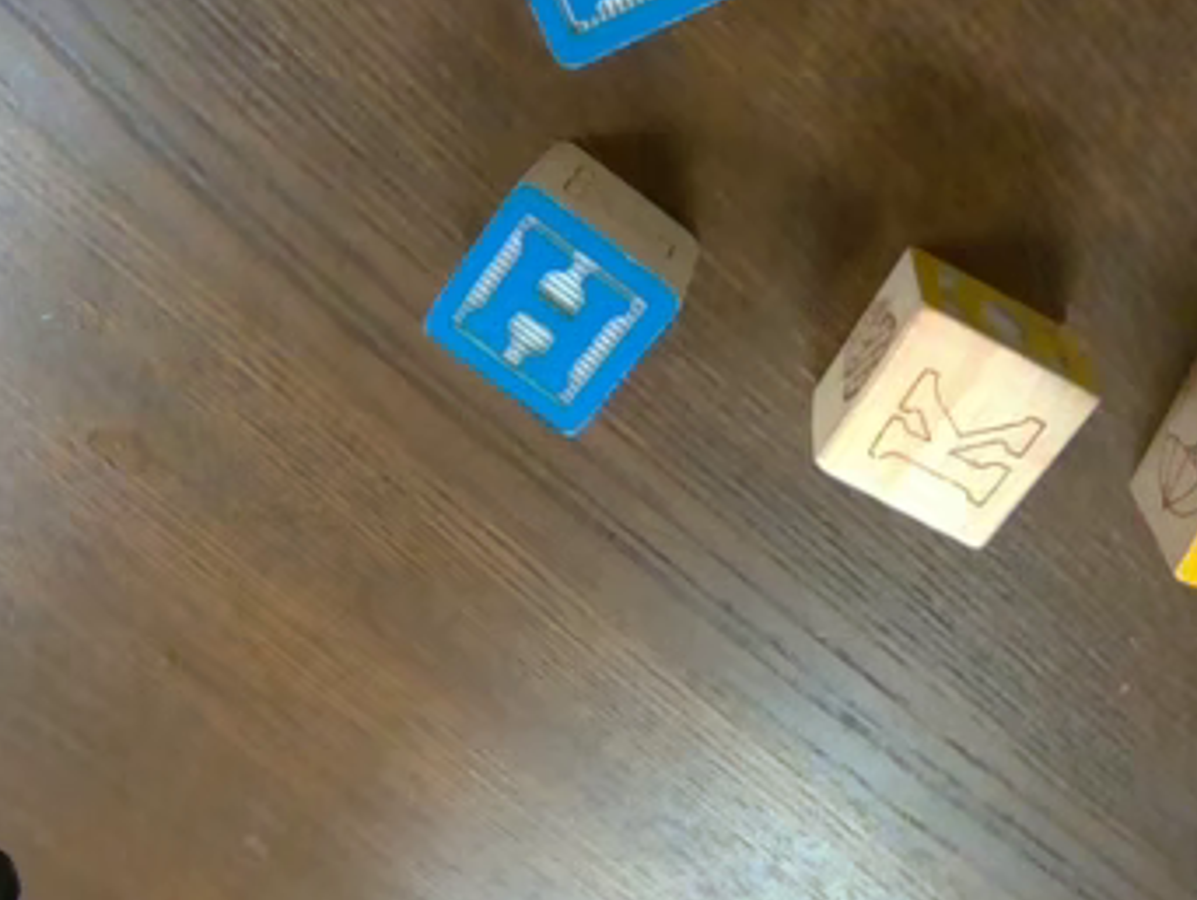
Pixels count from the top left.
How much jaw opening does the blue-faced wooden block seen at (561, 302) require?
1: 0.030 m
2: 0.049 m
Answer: 1: 0.030 m
